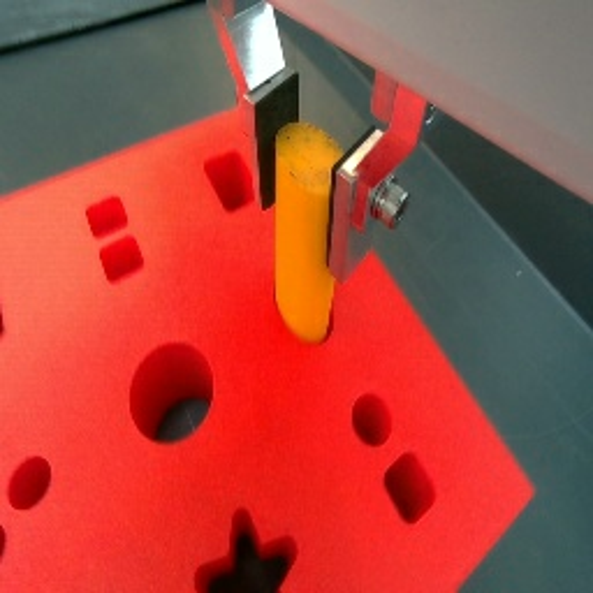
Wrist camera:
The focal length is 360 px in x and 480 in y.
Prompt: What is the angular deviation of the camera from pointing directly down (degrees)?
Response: 34 degrees.

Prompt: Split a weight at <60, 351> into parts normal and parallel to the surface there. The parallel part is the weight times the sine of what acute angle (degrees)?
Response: 0 degrees.

